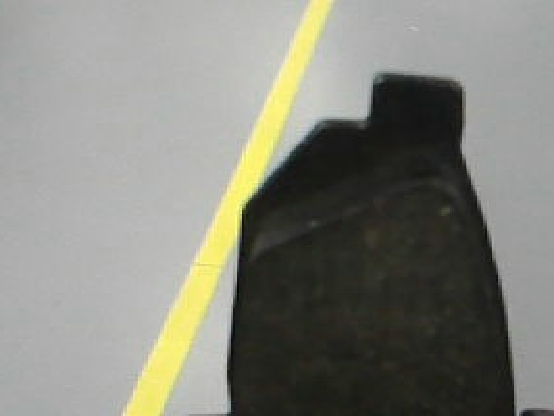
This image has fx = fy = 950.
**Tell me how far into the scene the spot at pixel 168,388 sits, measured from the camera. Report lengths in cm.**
146 centimeters

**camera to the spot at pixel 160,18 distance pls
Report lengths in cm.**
242 centimeters

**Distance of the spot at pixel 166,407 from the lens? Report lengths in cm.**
143 centimeters

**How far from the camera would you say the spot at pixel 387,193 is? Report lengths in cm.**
12 centimeters

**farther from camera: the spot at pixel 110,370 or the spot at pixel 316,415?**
The spot at pixel 110,370

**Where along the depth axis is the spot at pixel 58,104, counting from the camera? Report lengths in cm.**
213 centimeters

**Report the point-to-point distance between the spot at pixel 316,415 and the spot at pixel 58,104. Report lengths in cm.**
208 centimeters

